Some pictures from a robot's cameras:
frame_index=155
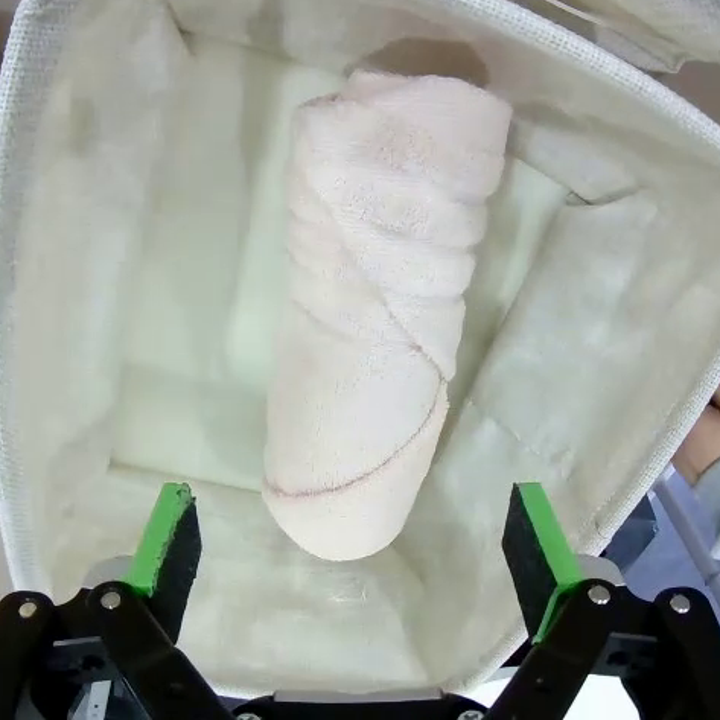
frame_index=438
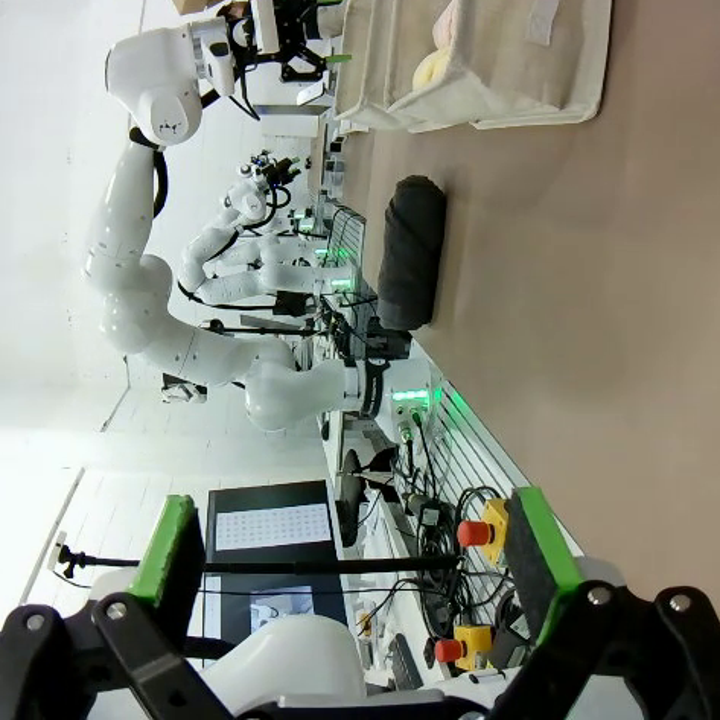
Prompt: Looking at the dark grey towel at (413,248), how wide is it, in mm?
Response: 77

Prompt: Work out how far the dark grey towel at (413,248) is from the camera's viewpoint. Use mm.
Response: 721

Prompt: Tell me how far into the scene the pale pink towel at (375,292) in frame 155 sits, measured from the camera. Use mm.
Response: 182

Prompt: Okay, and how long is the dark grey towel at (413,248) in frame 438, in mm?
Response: 216

